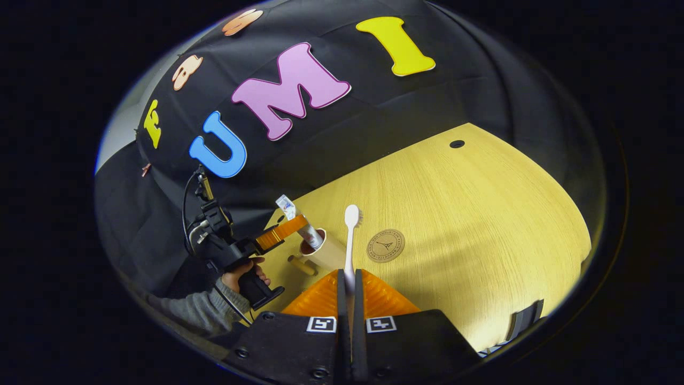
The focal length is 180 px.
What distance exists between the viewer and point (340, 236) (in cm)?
47.4

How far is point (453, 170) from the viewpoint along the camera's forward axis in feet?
1.25

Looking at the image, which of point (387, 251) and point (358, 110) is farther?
point (358, 110)

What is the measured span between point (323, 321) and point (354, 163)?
2.291 feet

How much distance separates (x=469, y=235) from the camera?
23.9cm

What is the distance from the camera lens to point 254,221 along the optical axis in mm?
1023

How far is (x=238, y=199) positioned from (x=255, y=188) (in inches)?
6.88

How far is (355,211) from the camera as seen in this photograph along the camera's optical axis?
0.19 meters

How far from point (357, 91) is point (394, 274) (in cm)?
60.7

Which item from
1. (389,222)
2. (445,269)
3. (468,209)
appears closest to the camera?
(445,269)

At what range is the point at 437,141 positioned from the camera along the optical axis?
1.746 feet

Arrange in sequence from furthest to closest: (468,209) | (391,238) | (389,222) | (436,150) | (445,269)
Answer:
(436,150)
(389,222)
(391,238)
(468,209)
(445,269)

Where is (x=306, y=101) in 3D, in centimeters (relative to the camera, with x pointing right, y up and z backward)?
(-12.8, 38.4, -50.4)

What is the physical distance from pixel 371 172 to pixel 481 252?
0.51 metres

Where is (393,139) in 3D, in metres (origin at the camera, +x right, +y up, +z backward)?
(0.196, 0.261, -0.619)

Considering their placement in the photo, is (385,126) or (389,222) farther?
(385,126)

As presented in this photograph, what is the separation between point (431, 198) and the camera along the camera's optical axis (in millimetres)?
370

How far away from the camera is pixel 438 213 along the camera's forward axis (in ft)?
1.06

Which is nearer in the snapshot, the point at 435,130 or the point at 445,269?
the point at 445,269

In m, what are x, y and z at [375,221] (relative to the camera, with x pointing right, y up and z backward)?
(0.083, -0.069, -0.429)

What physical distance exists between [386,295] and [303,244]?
0.956 ft

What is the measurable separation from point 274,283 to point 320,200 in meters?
0.42

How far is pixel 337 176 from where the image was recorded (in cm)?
77.4
